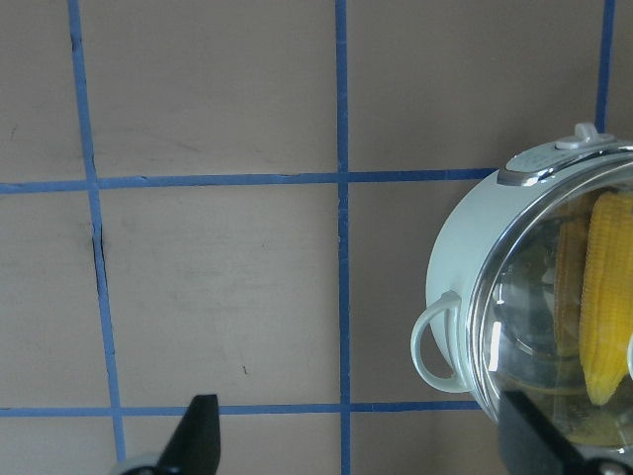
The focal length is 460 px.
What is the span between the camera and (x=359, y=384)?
0.473 metres

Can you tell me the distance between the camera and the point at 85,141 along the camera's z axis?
43.2cm

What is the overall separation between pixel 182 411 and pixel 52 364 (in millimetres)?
142

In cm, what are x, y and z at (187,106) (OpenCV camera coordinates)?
(-12.4, -12.1, 42.6)

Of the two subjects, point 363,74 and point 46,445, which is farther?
point 46,445

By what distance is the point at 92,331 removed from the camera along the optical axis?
0.466 m

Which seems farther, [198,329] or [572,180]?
[198,329]

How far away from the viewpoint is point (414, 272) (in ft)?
1.483

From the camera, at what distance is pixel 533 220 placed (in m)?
0.313

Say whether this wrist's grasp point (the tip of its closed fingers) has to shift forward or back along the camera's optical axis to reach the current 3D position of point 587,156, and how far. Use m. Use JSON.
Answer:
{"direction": "forward", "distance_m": 0.161}

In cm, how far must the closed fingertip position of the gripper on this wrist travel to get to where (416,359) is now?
20.9

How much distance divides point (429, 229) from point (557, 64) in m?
0.188

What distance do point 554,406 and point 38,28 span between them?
0.565 m

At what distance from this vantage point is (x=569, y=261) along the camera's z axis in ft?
1.288

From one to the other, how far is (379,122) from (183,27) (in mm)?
198

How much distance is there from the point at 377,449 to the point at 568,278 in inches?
10.28

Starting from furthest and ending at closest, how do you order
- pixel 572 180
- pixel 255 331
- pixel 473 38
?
pixel 255 331
pixel 473 38
pixel 572 180

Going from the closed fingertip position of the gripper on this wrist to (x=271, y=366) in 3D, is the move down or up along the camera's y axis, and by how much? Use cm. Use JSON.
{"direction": "down", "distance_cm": 7.5}

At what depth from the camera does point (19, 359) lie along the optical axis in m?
0.472

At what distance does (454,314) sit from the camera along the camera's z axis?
1.138 ft

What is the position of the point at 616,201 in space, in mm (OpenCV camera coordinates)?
(230, -27, 354)

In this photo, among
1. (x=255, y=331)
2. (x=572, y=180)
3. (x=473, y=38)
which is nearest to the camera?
(x=572, y=180)

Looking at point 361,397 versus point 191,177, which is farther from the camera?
point 361,397

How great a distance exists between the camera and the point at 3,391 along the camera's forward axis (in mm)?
478

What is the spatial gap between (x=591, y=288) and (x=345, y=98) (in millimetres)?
267

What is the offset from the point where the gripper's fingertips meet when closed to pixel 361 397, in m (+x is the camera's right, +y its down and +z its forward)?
(0.030, 0.109, 0.315)

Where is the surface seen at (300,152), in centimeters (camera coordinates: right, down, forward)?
(-2.0, -7.9, 43.3)
